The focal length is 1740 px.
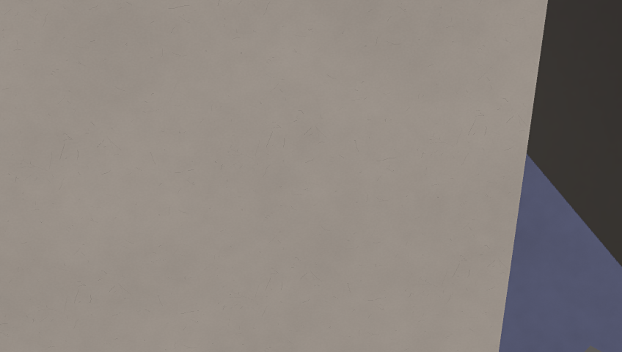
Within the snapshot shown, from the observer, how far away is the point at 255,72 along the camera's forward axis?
0.652 meters

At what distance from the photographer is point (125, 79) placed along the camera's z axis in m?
0.647

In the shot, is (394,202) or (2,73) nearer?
(2,73)

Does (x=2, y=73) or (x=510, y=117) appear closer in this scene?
(x=2, y=73)

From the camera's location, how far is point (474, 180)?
703mm

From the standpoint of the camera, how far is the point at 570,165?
207.1 cm

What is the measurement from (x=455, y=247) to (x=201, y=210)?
0.359ft

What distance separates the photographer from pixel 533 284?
4.315 ft

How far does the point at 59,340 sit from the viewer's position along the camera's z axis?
73.7 centimetres

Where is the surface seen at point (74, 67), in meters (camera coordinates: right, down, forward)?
(-0.087, -0.040, 0.641)

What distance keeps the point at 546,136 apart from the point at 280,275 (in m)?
1.415

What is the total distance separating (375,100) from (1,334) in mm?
192

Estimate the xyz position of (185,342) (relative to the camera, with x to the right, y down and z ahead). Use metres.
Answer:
(-0.054, 0.071, 0.747)

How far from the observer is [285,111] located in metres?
0.667

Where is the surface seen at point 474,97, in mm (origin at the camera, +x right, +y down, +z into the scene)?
(63, -30, 673)

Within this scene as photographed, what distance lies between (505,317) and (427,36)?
0.666 metres

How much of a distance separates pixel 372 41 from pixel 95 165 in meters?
0.118

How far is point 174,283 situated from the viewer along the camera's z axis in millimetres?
722

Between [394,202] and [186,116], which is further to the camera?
[394,202]

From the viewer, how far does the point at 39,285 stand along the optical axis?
71.4cm
